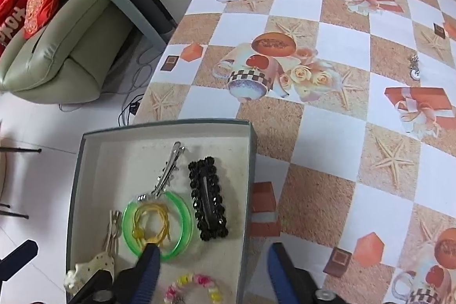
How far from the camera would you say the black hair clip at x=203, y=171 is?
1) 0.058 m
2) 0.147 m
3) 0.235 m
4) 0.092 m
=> 3
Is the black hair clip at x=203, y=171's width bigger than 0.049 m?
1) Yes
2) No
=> 2
